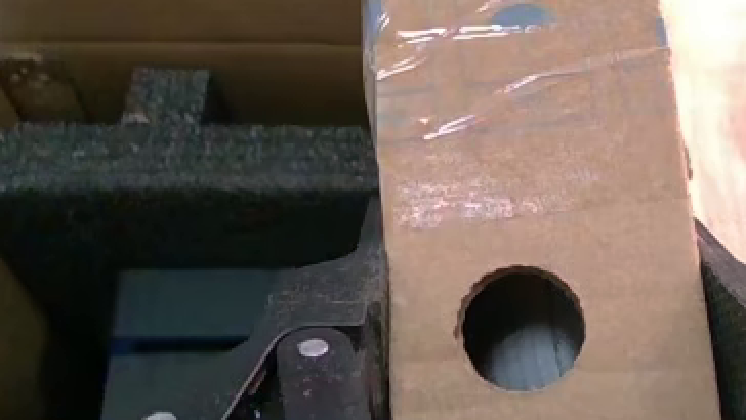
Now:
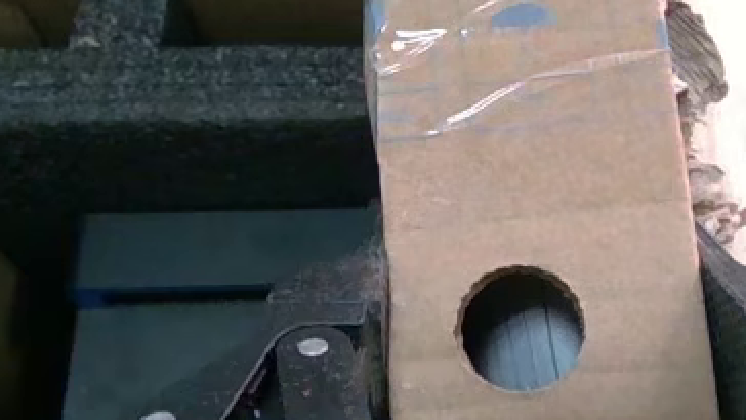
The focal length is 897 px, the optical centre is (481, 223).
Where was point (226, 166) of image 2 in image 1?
[254, 229]
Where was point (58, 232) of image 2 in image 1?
[93, 286]
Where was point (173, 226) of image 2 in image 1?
[200, 281]
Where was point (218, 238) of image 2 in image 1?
[241, 293]
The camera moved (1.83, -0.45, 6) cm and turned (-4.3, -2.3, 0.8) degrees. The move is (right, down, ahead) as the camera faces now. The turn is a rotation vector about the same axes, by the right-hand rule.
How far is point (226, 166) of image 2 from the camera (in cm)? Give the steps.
Match in image 1: (254, 229)
Lens distortion: small
With the camera's turn undone = (254, 229) rotated by (4.3, 2.3, -0.8) degrees = (291, 165)
Parallax in x = 291 − 226 = 65 px
Pixels from centre = 291 − 481 = -190 px
Depth = (focal length × move right − pixels from centre × move ahead) ÷ parallax = (897 × 1.83 − (-190) × 6) ÷ 65 = (1641.51 − (-1140)) ÷ 65 = 2781.51 ÷ 65 = 42.8 cm
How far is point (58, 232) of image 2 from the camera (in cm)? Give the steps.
Match in image 1: (93, 286)
Lens distortion: small
With the camera's turn undone = (93, 286) rotated by (4.3, 2.3, -0.8) degrees = (136, 223)
Parallax in x = 136 − 58 = 78 px
Pixels from centre = 136 − 481 = -345 px
Depth = (focal length × move right − pixels from centre × move ahead) ÷ parallax = (897 × 1.83 − (-345) × 6) ÷ 78 = (1641.51 − (-2070)) ÷ 78 = 3711.51 ÷ 78 = 47.6 cm
